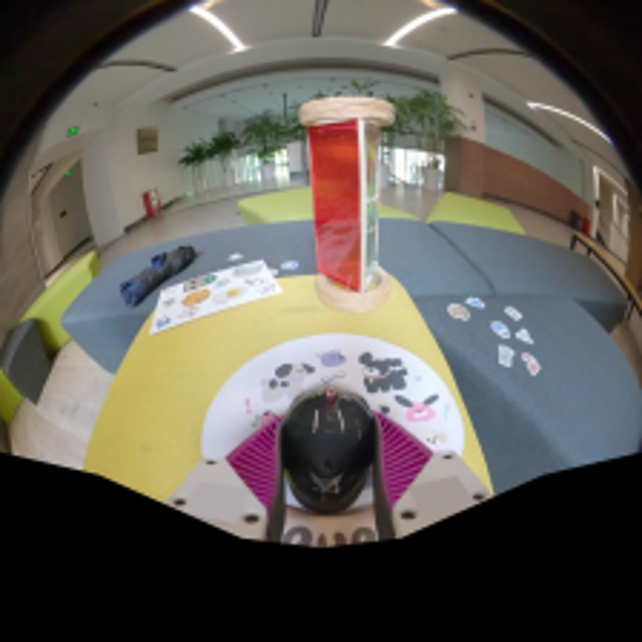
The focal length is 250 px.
1. Is it the point at <290, 514> or the point at <233, 379> that's closer to the camera? Return JSON.
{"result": "point at <290, 514>"}
2. Is it the point at <336, 184> or the point at <230, 116> that's closer to the camera? Return JSON.
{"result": "point at <336, 184>"}
3. Is it the point at <365, 147> or the point at <293, 345> that's closer to the camera? Return JSON.
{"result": "point at <365, 147>"}
4. Compute the norm of the vector from the point at <230, 116> to the point at <365, 147>. I need it in cm. Return JSON.
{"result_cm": 706.2}
5. how far between the point at <336, 184> and the point at <408, 396>
I need it in cm. Return JSON.
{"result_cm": 22.6}
6. Camera distance of the point at <408, 396>? I need it in cm. Return JSON.
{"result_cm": 20.8}
7. Estimate, in the real 3D scene, the distance from the point at <293, 345> to the point at <290, 514>. I need it in cm. Return JSON.
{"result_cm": 17.6}
